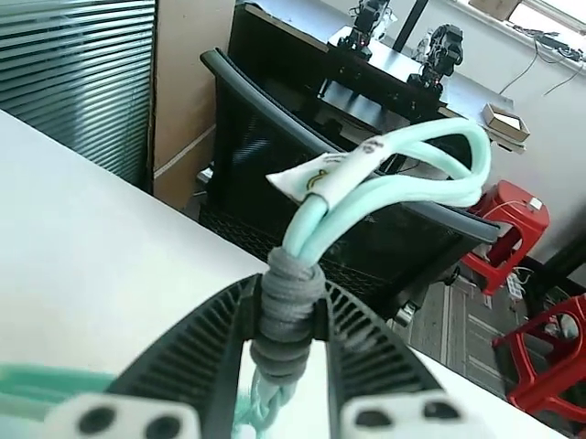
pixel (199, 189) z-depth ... 167.5 cm.
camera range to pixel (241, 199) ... 77.0 cm.
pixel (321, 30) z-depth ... 152.0 cm.
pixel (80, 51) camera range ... 93.8 cm.
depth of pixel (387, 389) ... 8.7 cm.
